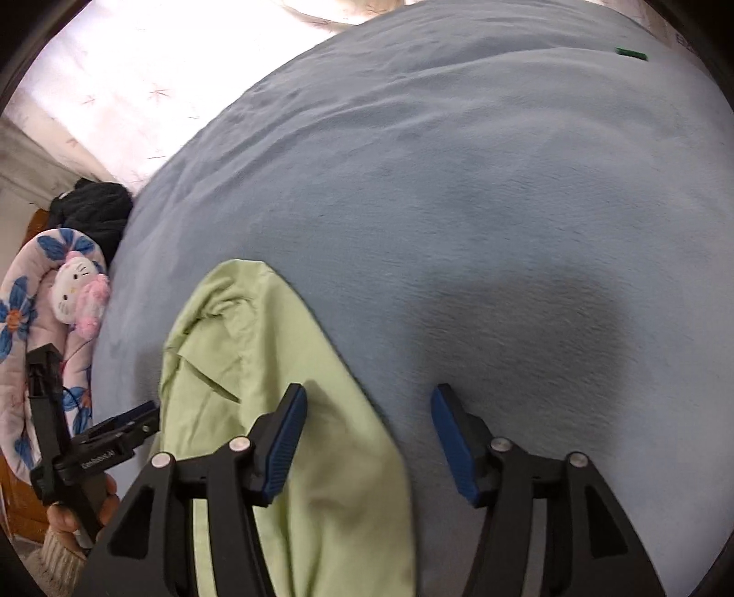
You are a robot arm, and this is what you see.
Prompt: What is the depth separation between the point at (359, 518) and the point at (189, 164), the farther of the two? Answer in centimeters. Leave out the unit.
Response: 31.7

Prompt: Who is nearer to the camera, the point at (603, 286) or the point at (153, 300)?
Response: point at (603, 286)

Prompt: distance from the point at (603, 286) to the point at (393, 326)? Answer in centimeters. Leave out the unit.
Response: 8.6

Prompt: how far away is the point at (393, 326) from the camera in this shot
Answer in centimeters. Leave out the unit.
Response: 11.2

Prompt: How far away does the point at (446, 383) sit from the point where this was shot? Answer in centimeters. Leave out the unit.
Response: 9.5

